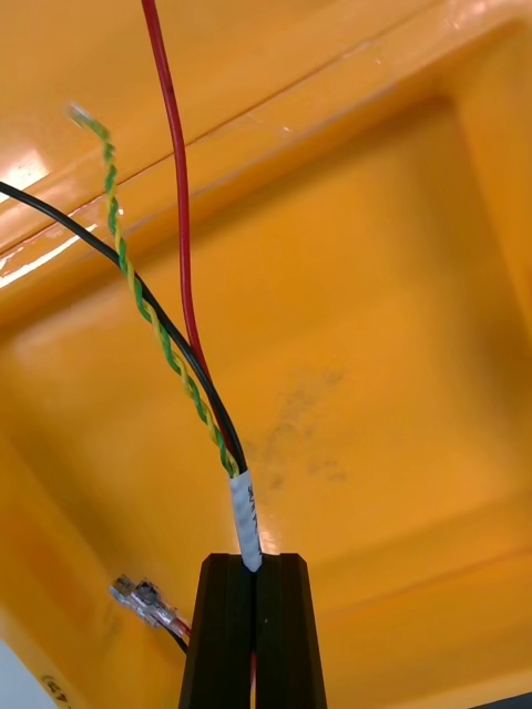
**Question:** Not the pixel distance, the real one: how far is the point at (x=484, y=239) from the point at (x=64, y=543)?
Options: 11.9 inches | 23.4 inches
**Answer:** 11.9 inches

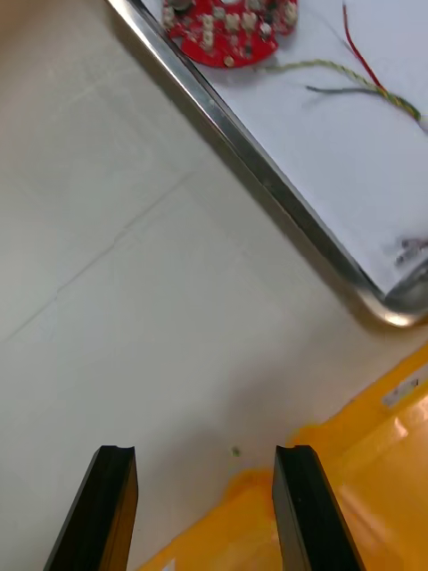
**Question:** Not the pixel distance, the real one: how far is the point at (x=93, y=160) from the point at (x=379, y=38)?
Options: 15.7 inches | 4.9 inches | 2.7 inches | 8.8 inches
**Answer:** 8.8 inches

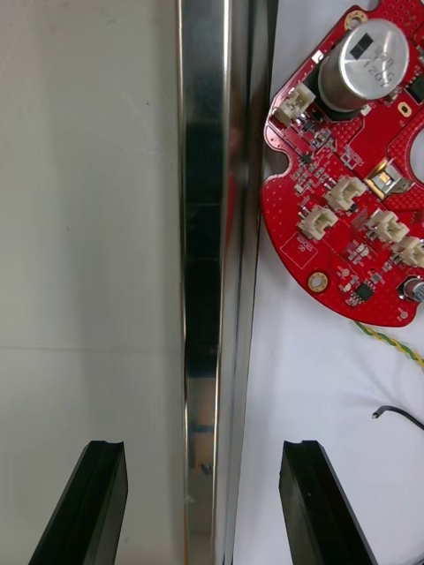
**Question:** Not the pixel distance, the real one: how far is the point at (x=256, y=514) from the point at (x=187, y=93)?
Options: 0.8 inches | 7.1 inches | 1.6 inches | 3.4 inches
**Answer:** 7.1 inches

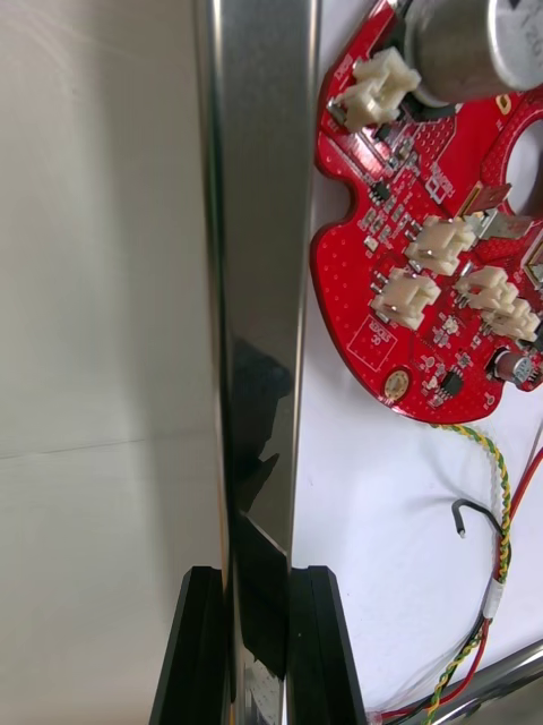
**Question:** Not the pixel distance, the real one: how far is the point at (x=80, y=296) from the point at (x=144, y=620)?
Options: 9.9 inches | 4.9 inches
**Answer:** 4.9 inches

